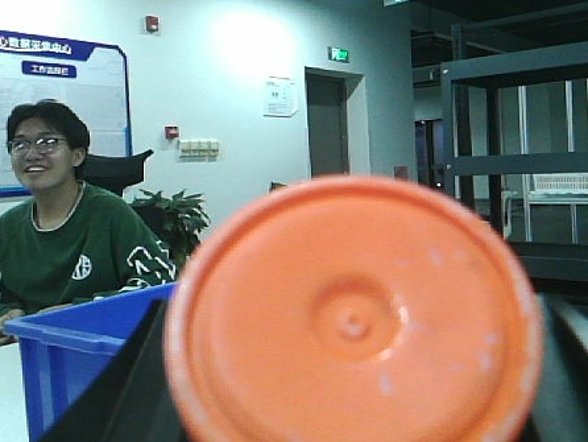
How far is the spot at (506, 338) from where the picture was taken in inches? A rough figure will do.
Close to 3 inches.
Tell me if the spot at (115, 273) is nearer to the camera than 100 inches. Yes or no?
yes
Could you figure out which of the green sweater and the spot at (255, 363) is farther away? Answer "null" if you can't see it.
My answer is the green sweater.
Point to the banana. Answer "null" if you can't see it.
null
